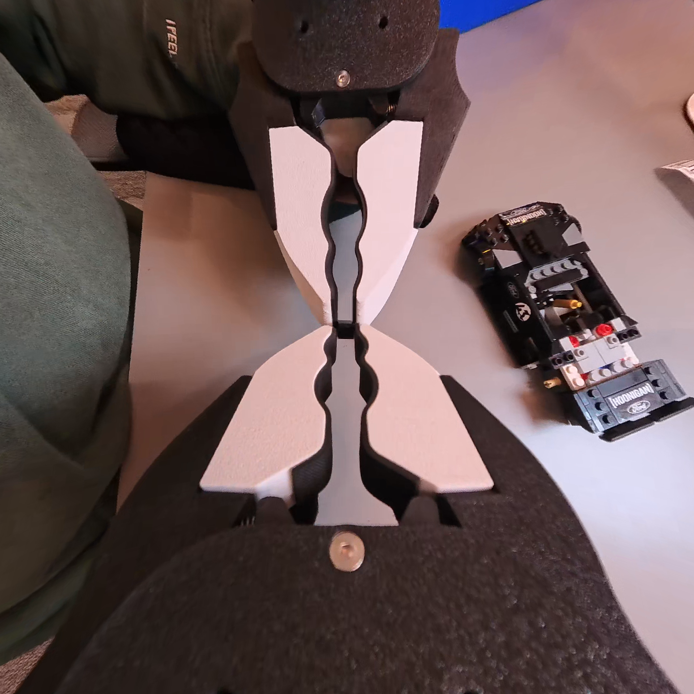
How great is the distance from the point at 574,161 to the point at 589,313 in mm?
160

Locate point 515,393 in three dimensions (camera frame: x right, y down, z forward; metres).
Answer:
(0.116, 0.032, 0.200)

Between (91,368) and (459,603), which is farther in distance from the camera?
(91,368)

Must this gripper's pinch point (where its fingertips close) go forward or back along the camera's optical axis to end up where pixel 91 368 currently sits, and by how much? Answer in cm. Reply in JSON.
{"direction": "forward", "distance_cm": 2.1}

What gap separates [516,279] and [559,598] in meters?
0.188

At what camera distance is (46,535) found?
14.6 cm

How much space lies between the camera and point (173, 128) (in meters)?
0.230

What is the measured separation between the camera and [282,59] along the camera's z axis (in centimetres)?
11.5

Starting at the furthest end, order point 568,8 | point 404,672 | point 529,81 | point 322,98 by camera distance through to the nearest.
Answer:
point 568,8 > point 529,81 > point 322,98 > point 404,672

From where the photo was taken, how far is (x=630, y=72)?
28.2 cm

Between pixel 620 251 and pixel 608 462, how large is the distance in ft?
0.535

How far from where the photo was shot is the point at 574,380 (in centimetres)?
18.1

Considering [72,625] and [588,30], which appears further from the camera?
[588,30]

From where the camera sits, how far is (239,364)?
203 mm

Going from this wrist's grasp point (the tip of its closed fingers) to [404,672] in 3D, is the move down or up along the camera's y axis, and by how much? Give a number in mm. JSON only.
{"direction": "down", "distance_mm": 50}

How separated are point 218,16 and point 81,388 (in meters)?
0.242

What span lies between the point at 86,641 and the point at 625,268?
13.04 inches

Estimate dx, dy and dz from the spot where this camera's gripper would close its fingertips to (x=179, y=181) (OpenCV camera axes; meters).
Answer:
(-0.139, -0.129, 0.097)

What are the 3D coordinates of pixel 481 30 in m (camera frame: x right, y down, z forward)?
(0.136, -0.320, 0.294)

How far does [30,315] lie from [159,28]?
0.673ft

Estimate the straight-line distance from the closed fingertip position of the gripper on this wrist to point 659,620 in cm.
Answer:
24.5

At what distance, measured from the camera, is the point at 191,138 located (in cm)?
22.8

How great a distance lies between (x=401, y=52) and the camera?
0.364ft

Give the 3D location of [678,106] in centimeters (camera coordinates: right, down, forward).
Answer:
(30.9, -22.5, 27.2)

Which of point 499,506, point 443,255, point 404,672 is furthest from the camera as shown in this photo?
point 443,255

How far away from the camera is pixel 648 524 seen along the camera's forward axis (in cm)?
18.0

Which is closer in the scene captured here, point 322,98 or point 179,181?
point 322,98
